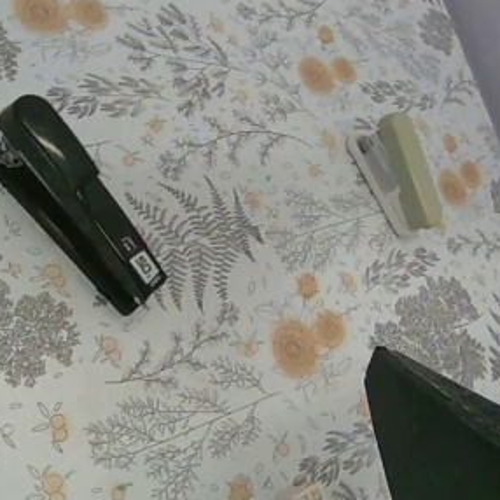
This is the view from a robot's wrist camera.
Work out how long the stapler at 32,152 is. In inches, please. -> 5.6 in.
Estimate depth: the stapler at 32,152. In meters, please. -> 0.407 m.
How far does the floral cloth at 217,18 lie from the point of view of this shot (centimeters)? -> 58.9 cm.
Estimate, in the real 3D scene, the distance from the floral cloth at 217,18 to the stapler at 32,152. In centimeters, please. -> 26.5 cm.
